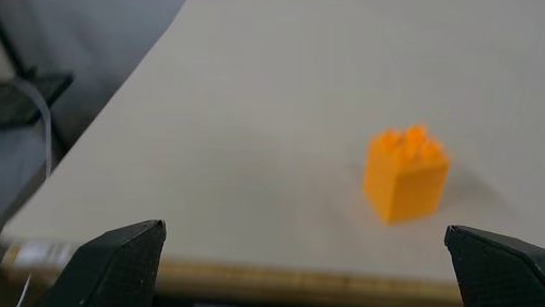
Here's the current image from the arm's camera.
The small orange studded plastic brick less wide than 3 cm? Reply YES or NO.
NO.
